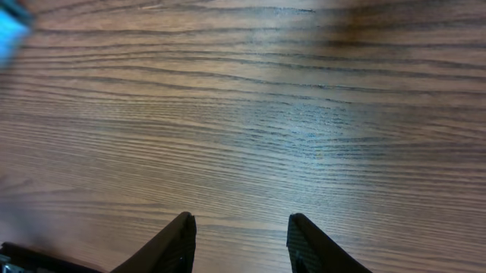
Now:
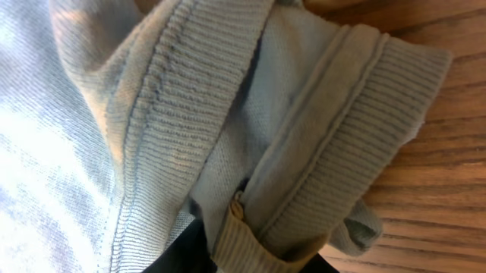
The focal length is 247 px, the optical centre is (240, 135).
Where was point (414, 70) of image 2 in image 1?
out of view
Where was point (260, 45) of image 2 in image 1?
out of view
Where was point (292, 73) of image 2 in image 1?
out of view
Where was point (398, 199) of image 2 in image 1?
[343, 22]
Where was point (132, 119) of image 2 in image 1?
out of view
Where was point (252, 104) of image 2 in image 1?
out of view
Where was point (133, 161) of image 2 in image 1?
out of view
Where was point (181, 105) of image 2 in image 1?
out of view
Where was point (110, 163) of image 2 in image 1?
out of view
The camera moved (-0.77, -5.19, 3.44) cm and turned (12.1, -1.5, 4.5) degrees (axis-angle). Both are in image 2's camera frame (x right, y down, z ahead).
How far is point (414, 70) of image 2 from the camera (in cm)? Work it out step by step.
Same point in image 1: out of view, so can't triangulate
Depth by eye ≈ 5.8 cm
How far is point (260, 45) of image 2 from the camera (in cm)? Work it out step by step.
Same point in image 1: out of view, so can't triangulate
Depth by eye ≈ 6.8 cm
